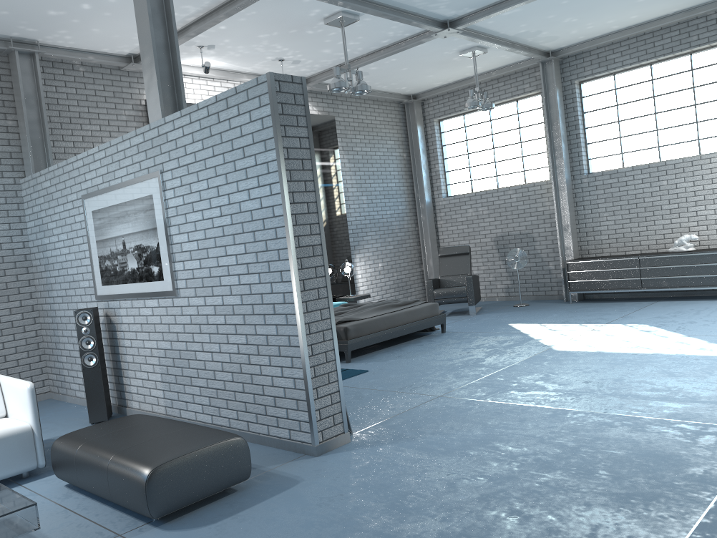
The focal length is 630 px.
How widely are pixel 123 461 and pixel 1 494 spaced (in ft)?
1.93

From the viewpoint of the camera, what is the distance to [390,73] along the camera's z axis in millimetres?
10246

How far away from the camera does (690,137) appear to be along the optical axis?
9.22 meters

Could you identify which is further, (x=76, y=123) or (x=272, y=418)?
(x=76, y=123)

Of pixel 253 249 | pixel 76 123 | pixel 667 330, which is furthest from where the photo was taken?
pixel 76 123

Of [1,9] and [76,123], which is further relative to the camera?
[76,123]

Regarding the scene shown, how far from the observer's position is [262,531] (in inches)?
123

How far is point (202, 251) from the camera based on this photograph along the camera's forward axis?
15.7 ft

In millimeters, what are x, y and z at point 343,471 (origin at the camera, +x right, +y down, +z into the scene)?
(-92, 1220, 3812)

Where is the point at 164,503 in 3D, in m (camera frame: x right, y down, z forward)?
(-1.01, 1.23, 3.32)

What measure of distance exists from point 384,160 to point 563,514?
9323 millimetres

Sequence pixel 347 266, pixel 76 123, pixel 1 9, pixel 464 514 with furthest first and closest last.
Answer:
pixel 347 266 > pixel 76 123 > pixel 1 9 > pixel 464 514

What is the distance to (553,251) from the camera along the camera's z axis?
10.7 meters

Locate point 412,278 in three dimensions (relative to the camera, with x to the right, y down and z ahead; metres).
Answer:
(1.03, 0.18, 12.10)

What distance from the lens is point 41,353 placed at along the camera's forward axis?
23.7ft

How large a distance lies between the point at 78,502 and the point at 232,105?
2.71m

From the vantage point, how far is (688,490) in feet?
9.89

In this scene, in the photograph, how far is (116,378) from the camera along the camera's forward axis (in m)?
6.04

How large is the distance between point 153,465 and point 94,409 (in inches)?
109

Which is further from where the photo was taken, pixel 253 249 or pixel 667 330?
pixel 667 330

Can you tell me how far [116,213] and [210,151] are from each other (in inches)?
60.8

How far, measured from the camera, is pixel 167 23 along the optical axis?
17.1ft

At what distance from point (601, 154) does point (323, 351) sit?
24.8ft
